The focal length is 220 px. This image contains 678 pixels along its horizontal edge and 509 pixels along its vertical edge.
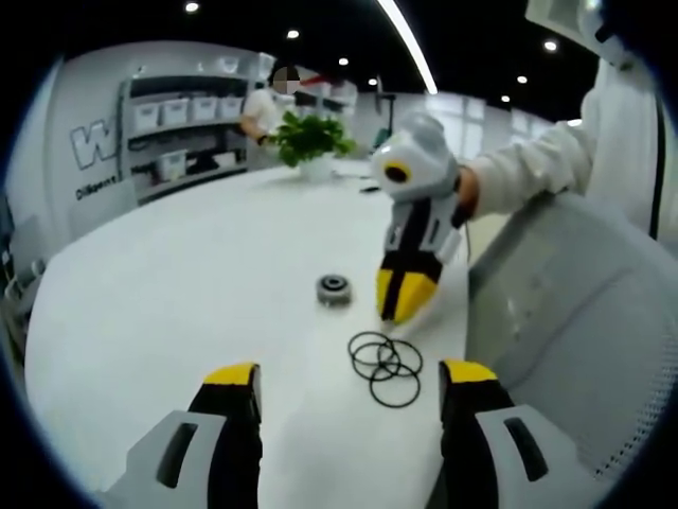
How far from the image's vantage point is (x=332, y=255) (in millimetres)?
356

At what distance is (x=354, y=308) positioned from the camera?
0.252 m

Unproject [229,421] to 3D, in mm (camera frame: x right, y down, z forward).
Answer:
(-40, 56, 55)

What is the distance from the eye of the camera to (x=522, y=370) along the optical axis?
130 millimetres

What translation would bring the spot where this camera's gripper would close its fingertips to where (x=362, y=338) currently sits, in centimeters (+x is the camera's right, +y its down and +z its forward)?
(1.4, 1.9, 9.7)

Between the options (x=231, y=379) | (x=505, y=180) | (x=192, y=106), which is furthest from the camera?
(x=192, y=106)

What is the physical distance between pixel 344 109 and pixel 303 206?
170.30 inches

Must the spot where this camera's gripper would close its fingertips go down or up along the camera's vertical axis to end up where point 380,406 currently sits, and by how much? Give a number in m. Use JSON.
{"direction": "down", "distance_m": 0.056}

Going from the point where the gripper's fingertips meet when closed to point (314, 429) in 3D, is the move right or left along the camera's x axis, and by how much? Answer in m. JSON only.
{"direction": "left", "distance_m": 0.026}

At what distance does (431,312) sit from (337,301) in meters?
0.112

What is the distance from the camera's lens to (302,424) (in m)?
0.132

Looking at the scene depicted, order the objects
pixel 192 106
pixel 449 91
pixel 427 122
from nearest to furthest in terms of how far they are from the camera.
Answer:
pixel 427 122, pixel 192 106, pixel 449 91

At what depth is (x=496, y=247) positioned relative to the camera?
295 mm

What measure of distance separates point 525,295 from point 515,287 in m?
0.029

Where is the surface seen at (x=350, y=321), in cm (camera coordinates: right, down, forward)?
(0.5, 6.5, 23.3)

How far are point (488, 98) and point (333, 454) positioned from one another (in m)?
5.605

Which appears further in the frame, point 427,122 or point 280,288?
point 280,288

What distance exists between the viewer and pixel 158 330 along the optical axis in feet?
0.604

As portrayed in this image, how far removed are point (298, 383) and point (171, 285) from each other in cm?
24.2

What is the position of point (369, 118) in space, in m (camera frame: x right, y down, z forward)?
(0.514, -3.087, 4.201)

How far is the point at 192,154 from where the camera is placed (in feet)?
6.044

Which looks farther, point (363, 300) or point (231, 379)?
point (363, 300)

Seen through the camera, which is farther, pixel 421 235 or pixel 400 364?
pixel 421 235

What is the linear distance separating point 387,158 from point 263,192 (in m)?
0.643

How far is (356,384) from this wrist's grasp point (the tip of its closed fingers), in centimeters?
6.8

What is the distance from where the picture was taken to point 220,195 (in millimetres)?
703

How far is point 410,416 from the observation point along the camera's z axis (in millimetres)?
140
